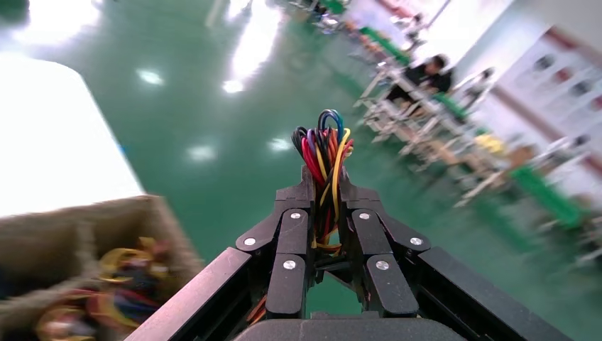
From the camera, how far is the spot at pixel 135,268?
13.8 inches or so.
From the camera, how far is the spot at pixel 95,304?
12.8 inches or so.
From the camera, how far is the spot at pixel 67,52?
78.5 inches or so.
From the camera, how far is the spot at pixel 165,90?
88.6 inches or so.
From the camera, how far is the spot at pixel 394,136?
139.8 inches or so.
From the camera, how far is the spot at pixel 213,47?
124.5 inches or so.
